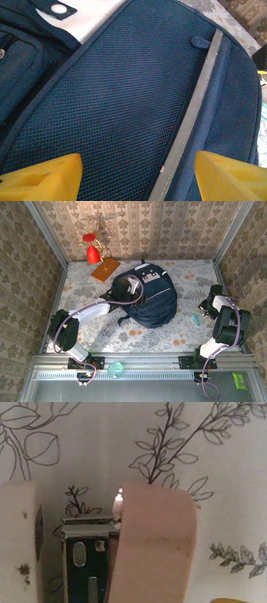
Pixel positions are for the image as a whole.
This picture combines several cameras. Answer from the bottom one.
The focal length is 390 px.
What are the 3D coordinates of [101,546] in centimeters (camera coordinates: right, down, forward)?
(-0.7, 0.9, 8.6)

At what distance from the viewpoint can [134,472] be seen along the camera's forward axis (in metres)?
0.100

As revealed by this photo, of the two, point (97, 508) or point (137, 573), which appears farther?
point (97, 508)

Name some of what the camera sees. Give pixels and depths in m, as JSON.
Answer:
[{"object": "pale-pink plastic stapler", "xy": [155, 573], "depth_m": 0.081}]

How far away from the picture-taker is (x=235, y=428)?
100mm

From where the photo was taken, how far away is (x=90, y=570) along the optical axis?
0.287 ft

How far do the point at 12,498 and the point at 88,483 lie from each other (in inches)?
0.98

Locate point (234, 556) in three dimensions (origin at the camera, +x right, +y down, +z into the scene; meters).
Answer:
(0.026, 0.014, 0.109)

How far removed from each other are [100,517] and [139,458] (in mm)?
17

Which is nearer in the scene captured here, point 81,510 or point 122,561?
point 122,561

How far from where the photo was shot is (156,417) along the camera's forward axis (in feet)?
0.318

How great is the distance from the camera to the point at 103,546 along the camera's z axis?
86 mm

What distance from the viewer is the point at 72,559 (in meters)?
0.087

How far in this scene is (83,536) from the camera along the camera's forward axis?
86 millimetres

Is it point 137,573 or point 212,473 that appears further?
point 212,473

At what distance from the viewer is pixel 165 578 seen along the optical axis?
8.2 centimetres

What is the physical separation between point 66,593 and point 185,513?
0.105 feet
